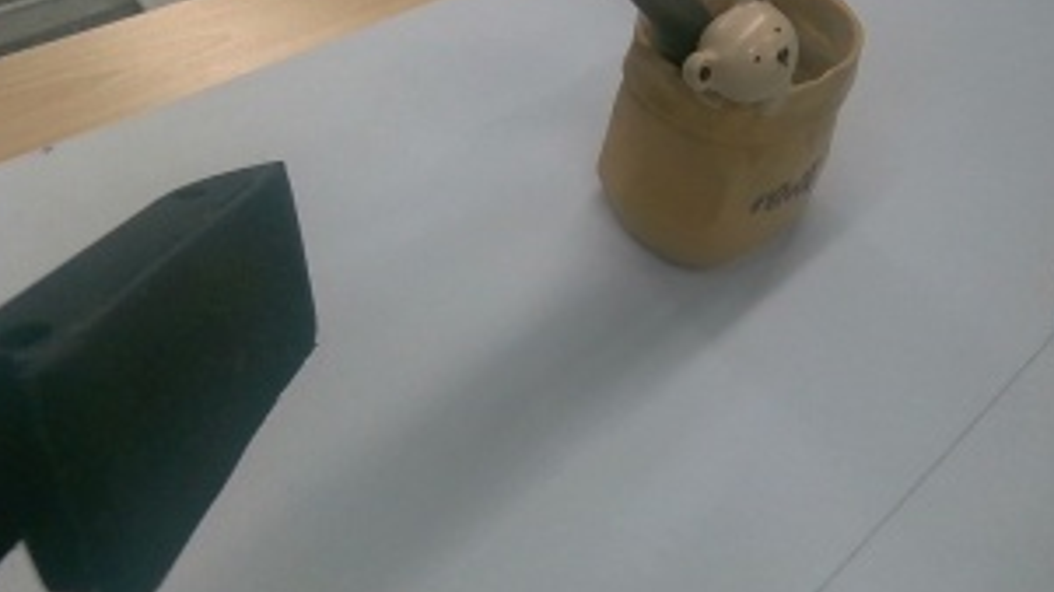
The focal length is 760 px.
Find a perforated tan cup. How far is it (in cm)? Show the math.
Location: (712, 162)
Edge pixels: (625, 82), (828, 150)
Size in pixels = √((828 - 625)² + (150 - 82)²) = 214 px
Real size ≈ 7.3 cm
Distance from the camera = focal length × real size / size in pixels = 760 × 7.3 / 214 = 25.9 cm
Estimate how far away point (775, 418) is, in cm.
24.6
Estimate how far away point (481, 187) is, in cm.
29.7
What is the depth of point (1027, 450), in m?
0.247
